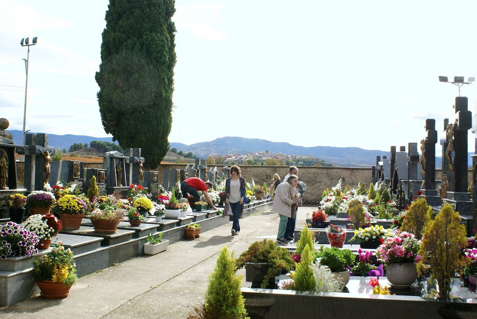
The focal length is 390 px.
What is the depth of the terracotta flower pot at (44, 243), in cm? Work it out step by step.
Opposite edges: (37, 244), (50, 244)
Real span ≈ 18.8 cm
Span in pixels = 50 - 37 = 13 px
Distance = focal length × real span / span in pixels = 390 × 18.8 / 13 = 564.0 cm
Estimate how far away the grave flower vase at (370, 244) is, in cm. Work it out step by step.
Opposite edges: (359, 244), (380, 244)
Real span ≈ 37.8 cm
Span in pixels = 380 - 359 = 21 px
Distance = focal length × real span / span in pixels = 390 × 37.8 / 21 = 702.0 cm
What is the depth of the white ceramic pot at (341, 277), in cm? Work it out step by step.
Opposite edges: (331, 273), (349, 273)
Real span ≈ 22.4 cm
Span in pixels = 349 - 331 = 18 px
Distance = focal length × real span / span in pixels = 390 × 22.4 / 18 = 485.3 cm
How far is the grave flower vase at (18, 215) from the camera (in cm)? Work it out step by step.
Opposite edges: (17, 207), (17, 223)
Real span ≈ 29.8 cm
Span in pixels = 223 - 207 = 16 px
Distance = focal length × real span / span in pixels = 390 × 29.8 / 16 = 726.4 cm
